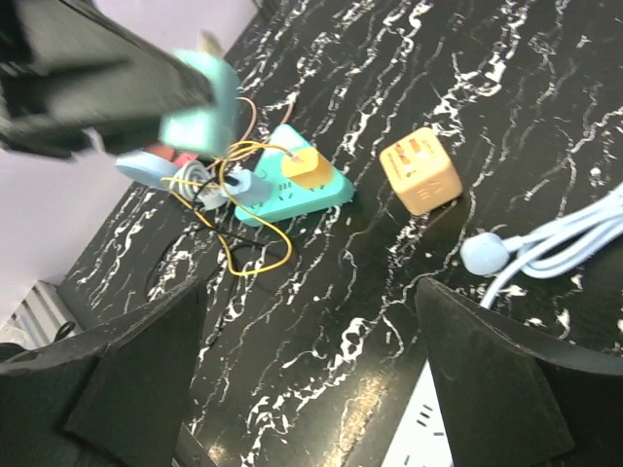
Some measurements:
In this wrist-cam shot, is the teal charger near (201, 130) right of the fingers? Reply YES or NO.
NO.
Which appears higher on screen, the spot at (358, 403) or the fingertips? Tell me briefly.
The fingertips are higher in the frame.
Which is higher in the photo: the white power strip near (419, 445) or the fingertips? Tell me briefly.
The fingertips are higher in the photo.
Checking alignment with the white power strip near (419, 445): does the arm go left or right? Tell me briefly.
Right!
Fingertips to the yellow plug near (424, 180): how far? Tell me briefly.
approx 23.7 centimetres
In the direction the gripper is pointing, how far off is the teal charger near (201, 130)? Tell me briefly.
Still 6.6 centimetres.
